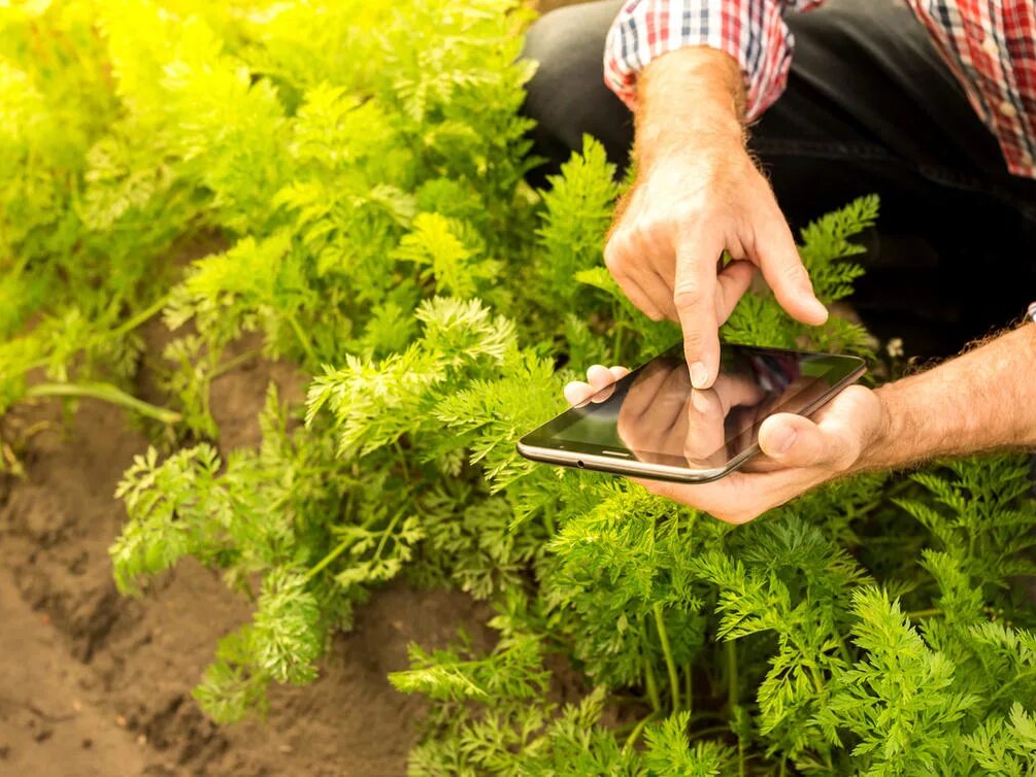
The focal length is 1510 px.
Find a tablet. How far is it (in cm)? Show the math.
Position in the image: (688, 414)
Edges: (523, 454), (864, 368)
Size in pixels = sqrt((864 - 523)**2 + (454 - 368)**2) = 352 px
Physical size ~ 18.5 cm
Depth = focal length * physical size / size in pixels = 1510 * 18.5 / 352 = 79.4 cm
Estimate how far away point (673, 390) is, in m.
0.82
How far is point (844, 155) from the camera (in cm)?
111.0
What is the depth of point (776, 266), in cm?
84.9
